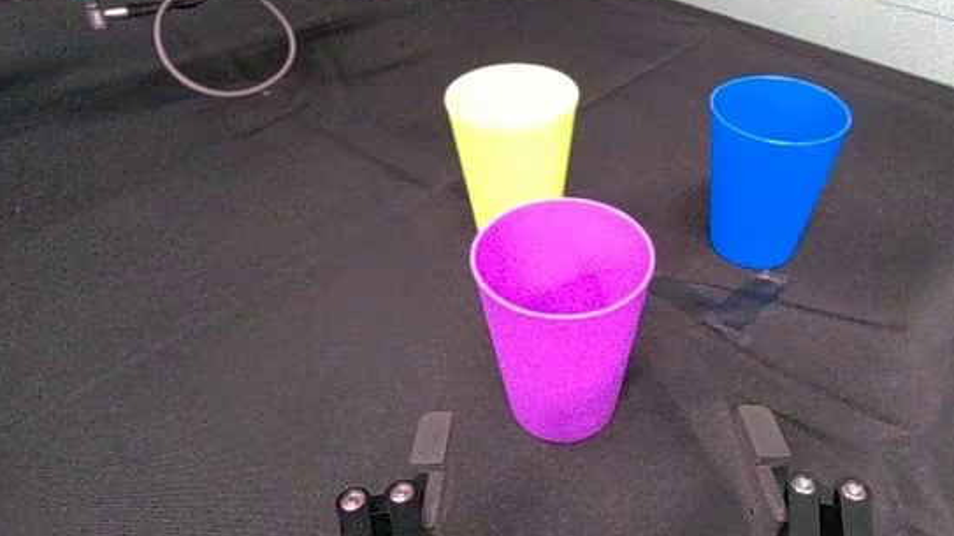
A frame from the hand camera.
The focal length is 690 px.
<question>How long is the purple cup at x=563, y=268 in actual size, in cm?</question>
<answer>9.0 centimetres</answer>
